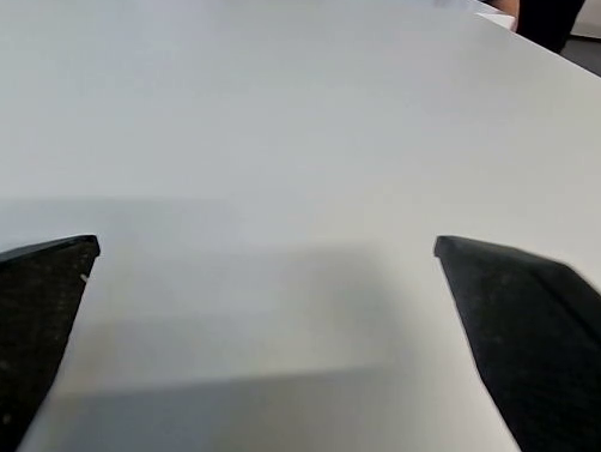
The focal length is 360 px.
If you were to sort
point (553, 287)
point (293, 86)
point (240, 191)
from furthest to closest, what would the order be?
point (293, 86), point (240, 191), point (553, 287)

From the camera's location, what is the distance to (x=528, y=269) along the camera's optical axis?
7.1 cm

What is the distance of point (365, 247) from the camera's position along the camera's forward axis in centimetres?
13.0

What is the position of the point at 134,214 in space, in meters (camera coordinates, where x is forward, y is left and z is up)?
(0.122, 0.057, 0.004)

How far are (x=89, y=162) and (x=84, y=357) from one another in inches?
3.22

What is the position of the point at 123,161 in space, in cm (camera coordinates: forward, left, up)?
(14.1, 7.0, 2.6)

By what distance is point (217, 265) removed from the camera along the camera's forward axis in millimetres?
112

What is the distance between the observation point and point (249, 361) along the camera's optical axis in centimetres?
9.4

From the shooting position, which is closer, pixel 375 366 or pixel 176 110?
pixel 375 366

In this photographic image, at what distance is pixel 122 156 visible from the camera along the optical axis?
143mm

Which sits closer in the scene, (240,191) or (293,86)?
(240,191)

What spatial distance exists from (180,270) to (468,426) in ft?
0.284

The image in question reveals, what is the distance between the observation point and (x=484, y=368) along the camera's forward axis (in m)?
0.082

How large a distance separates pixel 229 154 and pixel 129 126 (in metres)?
0.047

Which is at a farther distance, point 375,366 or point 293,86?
point 293,86

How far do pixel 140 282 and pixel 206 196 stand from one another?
4.4cm

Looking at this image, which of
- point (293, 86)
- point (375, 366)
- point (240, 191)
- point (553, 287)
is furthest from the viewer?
point (293, 86)

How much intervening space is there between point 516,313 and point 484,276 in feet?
0.039

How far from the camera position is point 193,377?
8.8 cm

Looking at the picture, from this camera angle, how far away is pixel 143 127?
0.522 ft

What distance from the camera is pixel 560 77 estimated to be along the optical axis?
12.98 inches

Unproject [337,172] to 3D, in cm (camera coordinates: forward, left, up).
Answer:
(16.1, -1.6, 2.4)

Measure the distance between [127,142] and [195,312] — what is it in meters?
0.089
